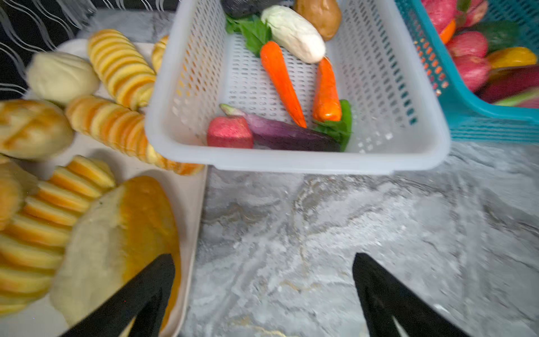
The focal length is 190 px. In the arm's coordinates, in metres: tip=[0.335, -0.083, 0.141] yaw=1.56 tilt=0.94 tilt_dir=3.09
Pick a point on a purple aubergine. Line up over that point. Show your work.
Purple aubergine: pixel (278, 135)
Going straight down, the gripper lands at: (257, 263)
Error right in the picture ≈ 0.023 m
Error up in the picture ≈ 0.130 m
Picture right, in the arm's axes = (cos(yaw), sin(yaw)) = (cos(1.56), sin(1.56)) = (0.011, 1.000)
Picture up, in the arm's axes = (-sin(yaw), cos(yaw)) = (-1.000, 0.011)
Move = error right · picture right + error up · picture up = 0.023 · (0.011, 1.000) + 0.130 · (-1.000, 0.011) = (-0.130, 0.024) m
New position = tip + move = (0.335, -0.083) + (-0.130, 0.024) = (0.205, -0.059) m
Distance to move = √((-0.130)² + 0.024²) = 0.132 m
Lined up to begin with (within 0.02 m)? 0.132 ≥ 0.02, so no
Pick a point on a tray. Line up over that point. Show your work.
Tray: pixel (45, 320)
Going straight down, the gripper lands at: (257, 263)
Error right in the picture ≈ -0.200 m
Error up in the picture ≈ -0.042 m
Picture right, in the arm's axes = (cos(yaw), sin(yaw)) = (cos(1.56), sin(1.56)) = (0.011, 1.000)
Picture up, in the arm's axes = (-sin(yaw), cos(yaw)) = (-1.000, 0.011)
Move = error right · picture right + error up · picture up = -0.200 · (0.011, 1.000) + (-0.042) · (-1.000, 0.011) = (0.040, -0.200) m
New position = tip + move = (0.335, -0.083) + (0.040, -0.200) = (0.375, -0.283) m
Distance to move = √(0.040² + (-0.200)²) = 0.204 m
Lined up to begin with (within 0.02 m)? 0.204 ≥ 0.02, so no
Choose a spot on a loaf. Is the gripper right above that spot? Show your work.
Loaf: pixel (100, 118)
Going straight down, the gripper lands at: (257, 263)
Error right in the picture ≈ -0.199 m
Error up in the picture ≈ 0.153 m
Picture right, in the arm's axes = (cos(yaw), sin(yaw)) = (cos(1.56), sin(1.56)) = (0.011, 1.000)
Picture up, in the arm's axes = (-sin(yaw), cos(yaw)) = (-1.000, 0.011)
Move = error right · picture right + error up · picture up = -0.199 · (0.011, 1.000) + 0.153 · (-1.000, 0.011) = (-0.155, -0.197) m
New position = tip + move = (0.335, -0.083) + (-0.155, -0.197) = (0.180, -0.280) m
Distance to move = √((-0.155)² + (-0.197)²) = 0.251 m
Lined up (within 0.02 m)? 0.251 ≥ 0.02, so no
